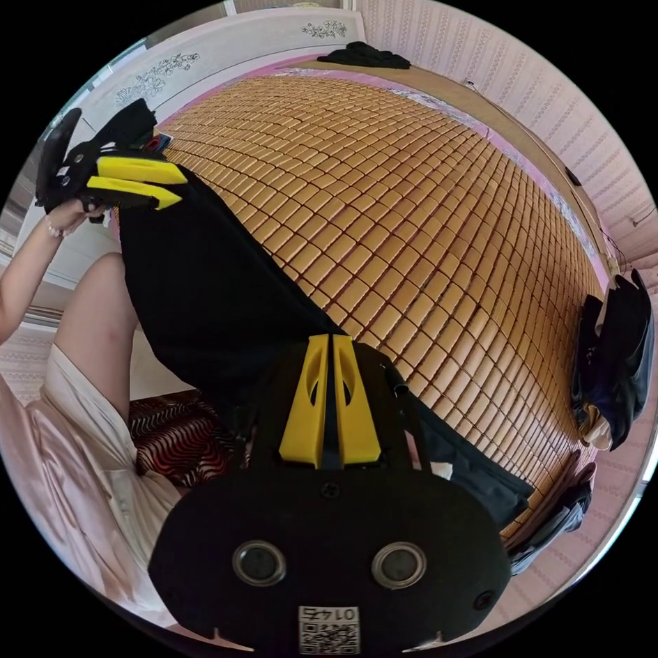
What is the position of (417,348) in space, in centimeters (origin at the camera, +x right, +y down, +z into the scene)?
(10.5, 2.3, 21.8)

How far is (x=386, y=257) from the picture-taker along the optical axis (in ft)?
0.77

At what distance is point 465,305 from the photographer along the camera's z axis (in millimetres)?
224

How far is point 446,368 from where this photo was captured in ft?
0.70

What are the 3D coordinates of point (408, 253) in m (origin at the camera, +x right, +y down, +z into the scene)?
(0.103, -0.100, 0.236)

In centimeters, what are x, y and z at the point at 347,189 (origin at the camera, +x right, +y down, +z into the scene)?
(2.7, -21.0, 25.5)

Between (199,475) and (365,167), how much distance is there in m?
0.59

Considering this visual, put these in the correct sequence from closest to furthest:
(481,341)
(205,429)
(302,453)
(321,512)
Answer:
(321,512), (302,453), (481,341), (205,429)

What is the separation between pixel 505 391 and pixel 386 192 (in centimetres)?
34.7

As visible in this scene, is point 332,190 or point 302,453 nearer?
point 302,453

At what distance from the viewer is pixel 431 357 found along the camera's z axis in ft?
0.71

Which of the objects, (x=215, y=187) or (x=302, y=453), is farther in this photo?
(x=215, y=187)

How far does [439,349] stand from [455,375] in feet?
0.14

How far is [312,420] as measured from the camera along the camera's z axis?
0.07m

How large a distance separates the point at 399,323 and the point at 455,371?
97 mm

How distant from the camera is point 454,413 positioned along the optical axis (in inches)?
8.14

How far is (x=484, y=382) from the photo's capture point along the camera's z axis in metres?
0.21

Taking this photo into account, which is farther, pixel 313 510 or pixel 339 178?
pixel 339 178

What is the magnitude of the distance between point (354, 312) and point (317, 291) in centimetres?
5.0

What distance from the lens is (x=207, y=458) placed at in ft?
0.93

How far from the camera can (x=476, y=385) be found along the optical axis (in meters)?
0.21

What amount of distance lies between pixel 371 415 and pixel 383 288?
7.35 inches

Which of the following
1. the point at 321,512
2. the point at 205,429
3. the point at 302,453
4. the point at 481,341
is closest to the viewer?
the point at 321,512
